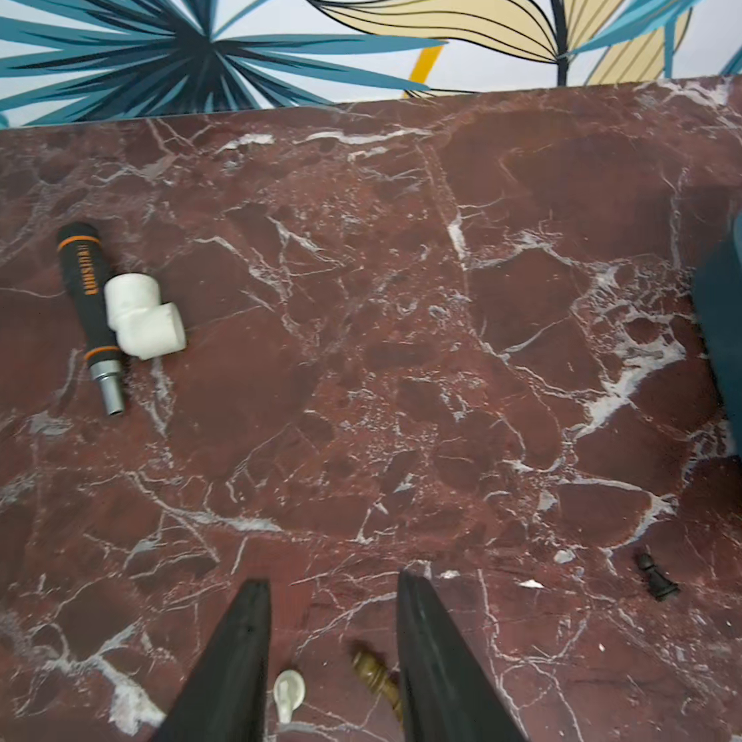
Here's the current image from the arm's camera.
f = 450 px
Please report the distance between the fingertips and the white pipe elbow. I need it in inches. 10.7in
